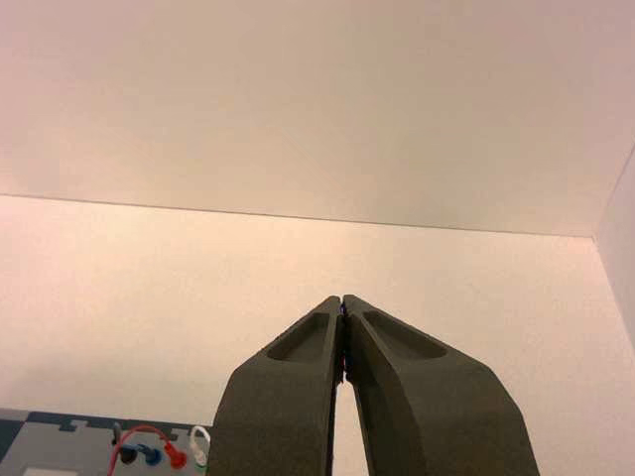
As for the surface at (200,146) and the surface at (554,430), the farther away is the surface at (200,146).
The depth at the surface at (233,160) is 659 millimetres.
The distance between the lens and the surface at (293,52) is 532 millimetres.
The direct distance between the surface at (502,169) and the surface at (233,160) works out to 399 millimetres.
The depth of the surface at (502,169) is 599 millimetres.
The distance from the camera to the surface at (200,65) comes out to 566 millimetres.
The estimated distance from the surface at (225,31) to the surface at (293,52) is 89 millimetres.
